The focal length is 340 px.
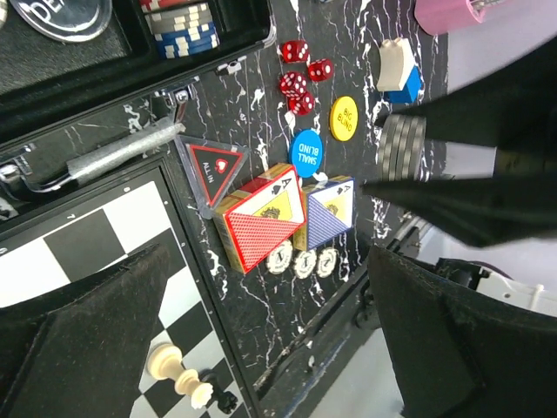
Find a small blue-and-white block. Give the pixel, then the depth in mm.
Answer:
[398,70], 422 mm

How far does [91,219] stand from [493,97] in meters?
0.230

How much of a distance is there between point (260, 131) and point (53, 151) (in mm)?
169

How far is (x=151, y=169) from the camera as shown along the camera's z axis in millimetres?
221

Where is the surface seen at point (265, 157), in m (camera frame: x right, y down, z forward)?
(-0.007, -0.052, 0.323)

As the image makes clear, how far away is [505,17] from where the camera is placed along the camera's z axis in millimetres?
530

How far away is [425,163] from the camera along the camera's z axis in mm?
613

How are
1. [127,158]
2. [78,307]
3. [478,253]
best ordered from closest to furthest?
[78,307], [127,158], [478,253]

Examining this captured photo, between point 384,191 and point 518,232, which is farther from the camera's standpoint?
point 384,191

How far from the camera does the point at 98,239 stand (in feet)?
0.677

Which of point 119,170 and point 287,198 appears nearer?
point 119,170

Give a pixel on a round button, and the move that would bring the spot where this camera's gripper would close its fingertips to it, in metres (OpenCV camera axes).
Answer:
(65, 17), offset (-0.108, -0.122, 0.031)

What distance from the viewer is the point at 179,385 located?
0.229 meters

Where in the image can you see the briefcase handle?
[117, 152]

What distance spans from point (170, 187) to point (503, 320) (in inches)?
8.08

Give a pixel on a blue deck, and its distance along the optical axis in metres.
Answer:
[331, 212], 0.386 metres

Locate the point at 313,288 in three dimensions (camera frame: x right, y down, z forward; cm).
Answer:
(5.2, 9.7, 43.0)

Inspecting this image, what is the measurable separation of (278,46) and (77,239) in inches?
9.13

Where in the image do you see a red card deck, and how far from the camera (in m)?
[257, 218], 0.302 m

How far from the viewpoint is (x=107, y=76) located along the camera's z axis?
18.3 centimetres

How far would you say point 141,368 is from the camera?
12.0 centimetres

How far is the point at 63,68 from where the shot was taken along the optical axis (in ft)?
0.612
